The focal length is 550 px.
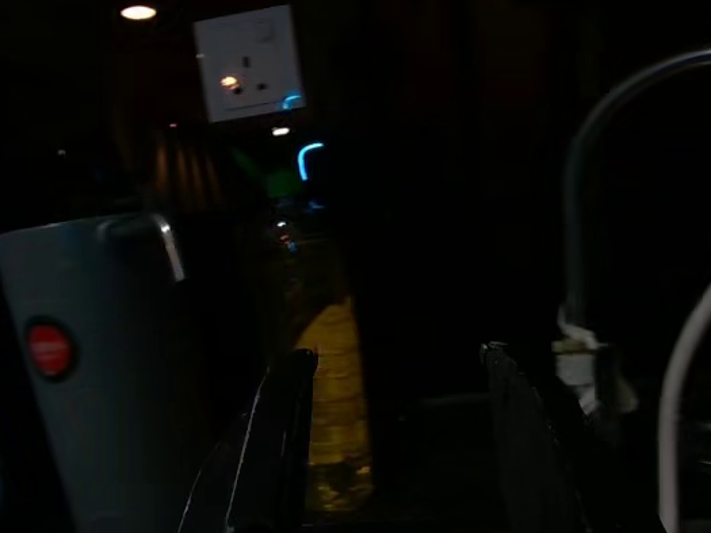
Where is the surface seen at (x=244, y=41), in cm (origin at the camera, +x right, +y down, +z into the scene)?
(-9.0, -18.3, 44.3)

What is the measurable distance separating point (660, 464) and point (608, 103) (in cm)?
24.6

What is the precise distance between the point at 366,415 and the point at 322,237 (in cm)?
14.4

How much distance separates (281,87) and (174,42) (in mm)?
97

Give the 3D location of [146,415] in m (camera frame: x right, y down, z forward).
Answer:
(-0.146, 0.105, 0.377)

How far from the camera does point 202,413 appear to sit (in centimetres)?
41.4

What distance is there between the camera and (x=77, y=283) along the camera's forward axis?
35.6 cm

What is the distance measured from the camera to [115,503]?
37.7cm

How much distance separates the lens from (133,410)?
0.37m

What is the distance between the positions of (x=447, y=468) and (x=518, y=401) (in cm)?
38.8

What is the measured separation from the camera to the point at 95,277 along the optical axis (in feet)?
1.17

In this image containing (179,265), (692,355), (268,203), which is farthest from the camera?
(268,203)

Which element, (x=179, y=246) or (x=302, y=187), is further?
(x=302, y=187)

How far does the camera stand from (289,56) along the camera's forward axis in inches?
17.40

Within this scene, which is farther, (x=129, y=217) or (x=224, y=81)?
(x=224, y=81)

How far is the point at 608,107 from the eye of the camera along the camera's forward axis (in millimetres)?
359

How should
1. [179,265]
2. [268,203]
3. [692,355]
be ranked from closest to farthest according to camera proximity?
[179,265] → [692,355] → [268,203]

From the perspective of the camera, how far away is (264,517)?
0.210 feet

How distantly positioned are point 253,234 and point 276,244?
22 millimetres

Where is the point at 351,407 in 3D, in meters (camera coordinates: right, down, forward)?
(-0.003, 0.110, 0.418)

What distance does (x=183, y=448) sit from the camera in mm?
394

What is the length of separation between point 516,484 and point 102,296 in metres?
0.34
